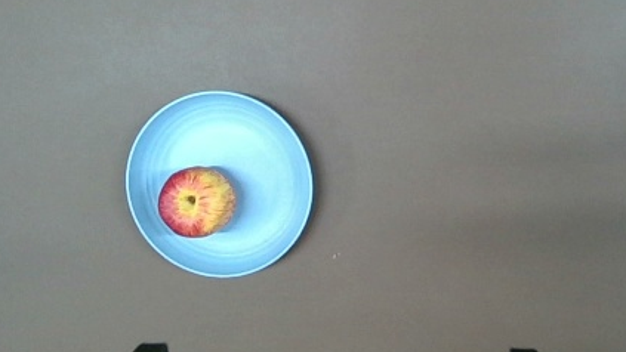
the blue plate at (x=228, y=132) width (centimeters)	19.9
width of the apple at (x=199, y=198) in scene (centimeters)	7.3
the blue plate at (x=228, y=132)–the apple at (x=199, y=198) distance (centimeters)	8.4
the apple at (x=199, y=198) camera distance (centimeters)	56.9
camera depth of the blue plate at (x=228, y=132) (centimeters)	61.5
